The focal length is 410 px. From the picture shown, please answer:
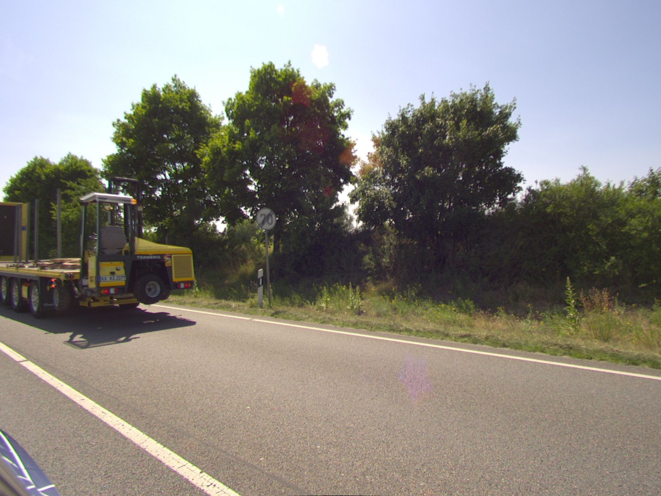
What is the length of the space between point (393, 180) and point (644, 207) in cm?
725

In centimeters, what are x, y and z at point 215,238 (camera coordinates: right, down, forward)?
(-713, -60, 2590)

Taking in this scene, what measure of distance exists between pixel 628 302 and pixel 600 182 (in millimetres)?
3260

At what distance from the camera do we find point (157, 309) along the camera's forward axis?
8.59m

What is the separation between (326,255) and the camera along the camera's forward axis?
15492 mm

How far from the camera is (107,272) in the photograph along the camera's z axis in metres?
7.85

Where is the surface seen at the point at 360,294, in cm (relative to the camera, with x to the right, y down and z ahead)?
(96, 143, 1302)

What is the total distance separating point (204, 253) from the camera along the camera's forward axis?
27.0 ft

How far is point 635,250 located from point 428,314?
16.3 ft

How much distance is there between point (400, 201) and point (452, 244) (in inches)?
81.9

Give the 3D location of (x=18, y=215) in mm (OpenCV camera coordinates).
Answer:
(-13328, -1333, 17927)

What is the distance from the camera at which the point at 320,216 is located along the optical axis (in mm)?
15319

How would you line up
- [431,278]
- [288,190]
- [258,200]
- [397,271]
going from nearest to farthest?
[431,278], [397,271], [288,190], [258,200]

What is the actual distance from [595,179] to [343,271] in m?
8.47

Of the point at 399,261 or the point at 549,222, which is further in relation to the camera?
the point at 399,261

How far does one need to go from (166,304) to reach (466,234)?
9.60m

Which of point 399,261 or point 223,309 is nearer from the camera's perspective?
point 223,309

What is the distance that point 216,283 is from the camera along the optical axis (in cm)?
830

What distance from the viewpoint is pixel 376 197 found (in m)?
13.5

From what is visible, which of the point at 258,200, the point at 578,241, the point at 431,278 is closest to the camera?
the point at 578,241

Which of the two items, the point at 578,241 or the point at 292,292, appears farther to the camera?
the point at 292,292

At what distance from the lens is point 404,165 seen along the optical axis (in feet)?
41.2

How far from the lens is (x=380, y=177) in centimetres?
1427
